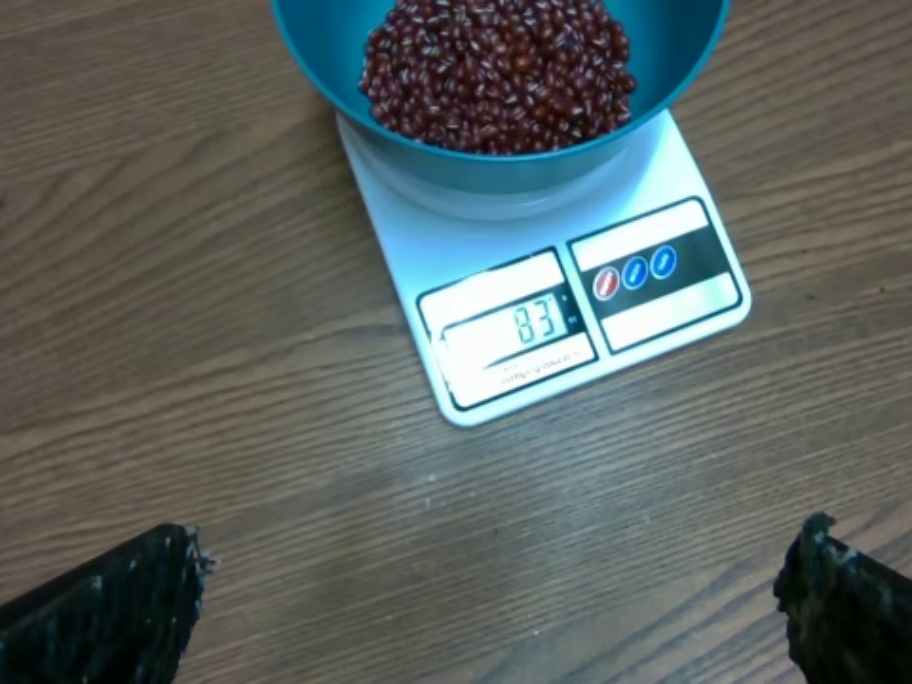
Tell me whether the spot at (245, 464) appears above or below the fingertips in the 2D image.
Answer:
Above
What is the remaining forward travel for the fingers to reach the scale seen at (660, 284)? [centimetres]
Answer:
19.5 centimeters
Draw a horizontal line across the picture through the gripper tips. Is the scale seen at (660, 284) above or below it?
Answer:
Above
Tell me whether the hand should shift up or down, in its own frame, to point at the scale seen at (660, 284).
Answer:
Down
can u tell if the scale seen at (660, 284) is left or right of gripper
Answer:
Right
